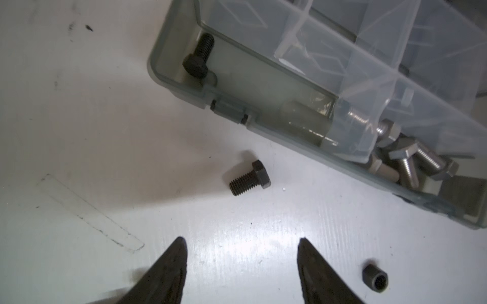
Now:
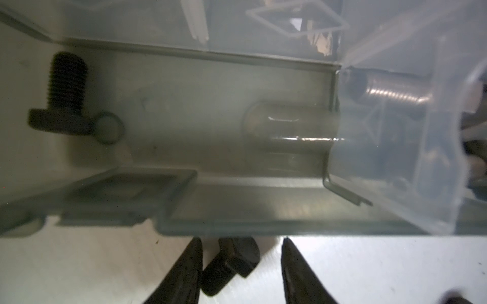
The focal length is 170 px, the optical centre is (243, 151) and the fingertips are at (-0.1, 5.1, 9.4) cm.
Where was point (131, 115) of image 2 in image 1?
[223, 77]
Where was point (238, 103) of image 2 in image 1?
[281, 96]
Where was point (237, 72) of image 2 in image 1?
[285, 79]
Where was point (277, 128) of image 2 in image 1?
[297, 117]
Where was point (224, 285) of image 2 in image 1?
[247, 189]
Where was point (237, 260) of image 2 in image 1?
[262, 173]
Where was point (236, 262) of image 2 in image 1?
[262, 174]
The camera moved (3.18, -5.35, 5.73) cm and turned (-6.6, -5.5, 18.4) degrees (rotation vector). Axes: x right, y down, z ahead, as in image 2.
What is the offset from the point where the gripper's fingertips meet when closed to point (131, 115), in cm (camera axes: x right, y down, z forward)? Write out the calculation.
In image 1: (223, 77)
Lens distortion: small
With the camera's turn undone = (223, 77) rotated by (6.6, 5.5, -18.4) degrees = (212, 62)
Disparity in x = 212 - 131 = 81 px
Pixels from centre = 212 - 243 = -31 px
Depth = (focal length * move right - pixels from centre * move ahead) / disparity = (170 * 3.18 - (-31) * 5.73) / 81 = (540.6 - (-177.63)) / 81 = 718.23 / 81 = 8.9 cm
Right of the camera = (x - centre x) * depth / focal length = (131 - 243) * 8.9 / 170 = -5.9 cm
Down from the camera = (y - centre y) * depth / focal length = (115 - 151) * 8.9 / 170 = -1.9 cm
From the fingertips = (right, down, depth) - fingertips = (-5.9, -1.9, 8.9) - (-0.1, 5.1, 9.4) = (-5.8, -7.0, -0.5) cm
Between the fingers? no
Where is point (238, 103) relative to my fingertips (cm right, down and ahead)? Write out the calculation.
In image 1: (281, 96)
Lens distortion: small
With the camera's turn undone = (281, 96) rotated by (6.6, 5.5, -18.4) degrees = (276, 59)
Disparity in y = 59 - 103 = -44 px
Pixels from centre = 59 - 151 = -92 px
Depth = (focal length * move down - pixels from centre * move ahead) / disparity = (170 * (-5.35) - (-92) * 5.73) / (-44) = (-909.5 - (-527.16)) / (-44) = -382.34 / (-44) = 8.7 cm
Right of the camera ~ -0.2 cm
Down from the camera ~ -2.3 cm
From the fingertips = (right, down, depth) - fingertips = (-0.2, -2.3, 8.7) - (-0.1, 5.1, 9.4) = (-0.1, -7.4, -0.7) cm
Between the fingers? no
